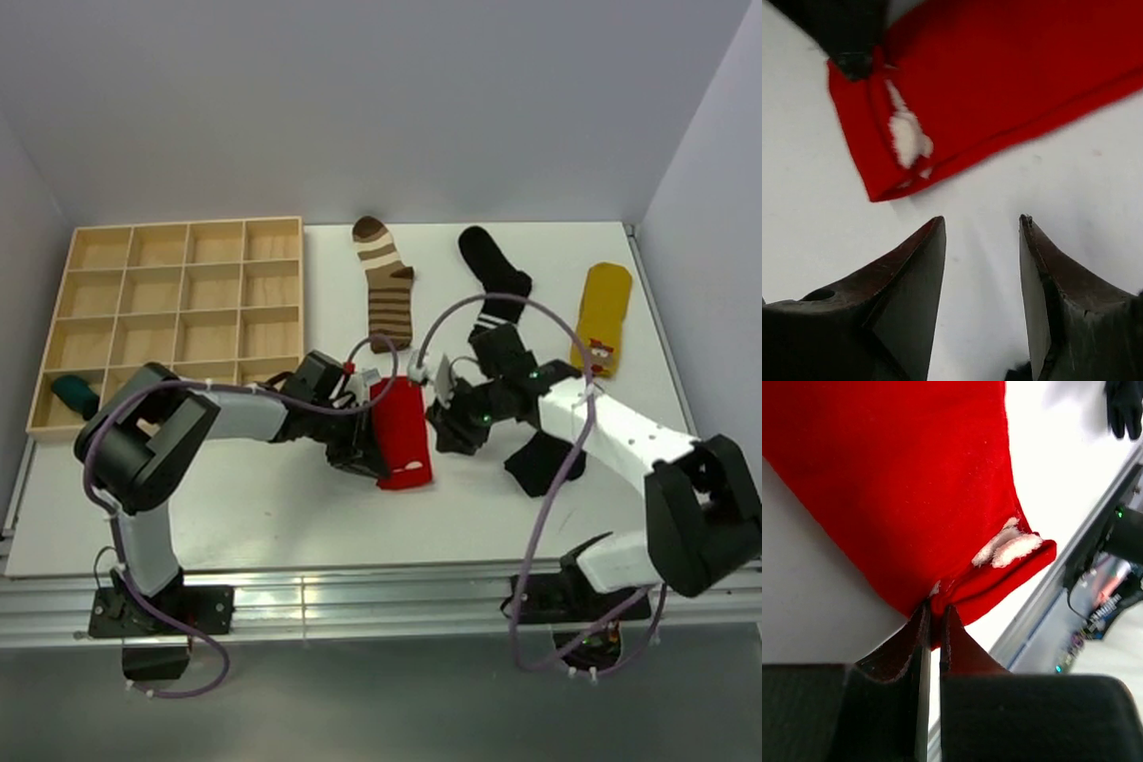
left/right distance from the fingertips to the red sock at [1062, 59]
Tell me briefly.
I'd say 0.039 metres to the right.

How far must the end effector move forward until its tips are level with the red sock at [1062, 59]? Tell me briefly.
Around 0.085 metres forward.

